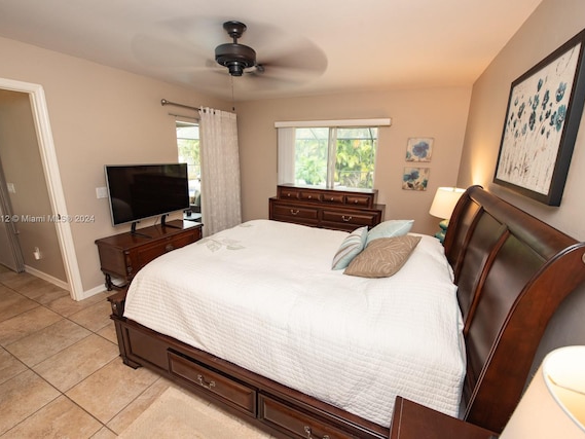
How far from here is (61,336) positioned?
2.21 m

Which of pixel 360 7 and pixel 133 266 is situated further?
pixel 133 266

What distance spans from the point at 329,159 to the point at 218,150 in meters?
1.76

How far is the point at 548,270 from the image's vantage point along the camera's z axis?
2.43 feet

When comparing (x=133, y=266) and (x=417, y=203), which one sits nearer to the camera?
(x=133, y=266)

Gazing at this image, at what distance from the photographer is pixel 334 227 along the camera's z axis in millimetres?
3666

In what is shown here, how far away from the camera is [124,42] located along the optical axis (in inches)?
84.9

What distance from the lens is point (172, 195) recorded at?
3.41m

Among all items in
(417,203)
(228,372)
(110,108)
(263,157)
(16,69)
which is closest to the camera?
(228,372)

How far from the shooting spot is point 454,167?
3.44 metres

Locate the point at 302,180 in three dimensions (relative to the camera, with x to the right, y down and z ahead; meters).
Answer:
(0.17, -0.66, 4.36)

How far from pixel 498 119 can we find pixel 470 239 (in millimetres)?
1136

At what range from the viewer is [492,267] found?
113 centimetres

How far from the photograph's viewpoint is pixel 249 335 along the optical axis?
134cm

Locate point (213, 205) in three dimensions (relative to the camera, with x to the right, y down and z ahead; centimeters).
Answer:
(-127, -23, 410)

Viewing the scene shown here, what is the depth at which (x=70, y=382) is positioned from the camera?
177 centimetres

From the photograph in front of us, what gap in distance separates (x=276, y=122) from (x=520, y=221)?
12.1ft

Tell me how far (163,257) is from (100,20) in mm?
1727

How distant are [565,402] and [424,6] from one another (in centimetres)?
198

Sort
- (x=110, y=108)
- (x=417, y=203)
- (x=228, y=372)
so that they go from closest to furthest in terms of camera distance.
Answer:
(x=228, y=372) → (x=110, y=108) → (x=417, y=203)

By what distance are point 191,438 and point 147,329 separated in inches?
27.1

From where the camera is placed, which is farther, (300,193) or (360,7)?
(300,193)

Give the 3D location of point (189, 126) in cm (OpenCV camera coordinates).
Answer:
(-168, -151, 419)
